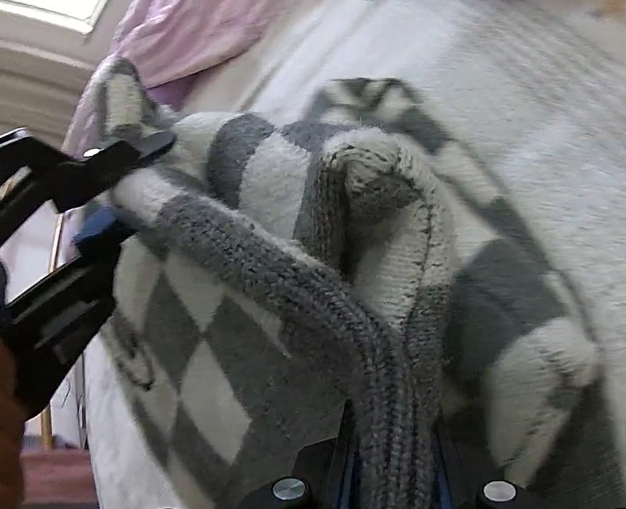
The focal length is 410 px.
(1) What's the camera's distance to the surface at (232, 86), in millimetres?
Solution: 557 millimetres.
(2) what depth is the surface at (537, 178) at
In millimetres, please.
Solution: 176 millimetres.
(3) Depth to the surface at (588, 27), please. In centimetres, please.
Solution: 16.8 centimetres.
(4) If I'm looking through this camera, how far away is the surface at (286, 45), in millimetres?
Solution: 462 millimetres.
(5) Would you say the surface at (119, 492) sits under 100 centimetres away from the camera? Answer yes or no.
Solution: Yes.
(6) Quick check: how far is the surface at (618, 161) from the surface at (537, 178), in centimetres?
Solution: 4.3 centimetres.
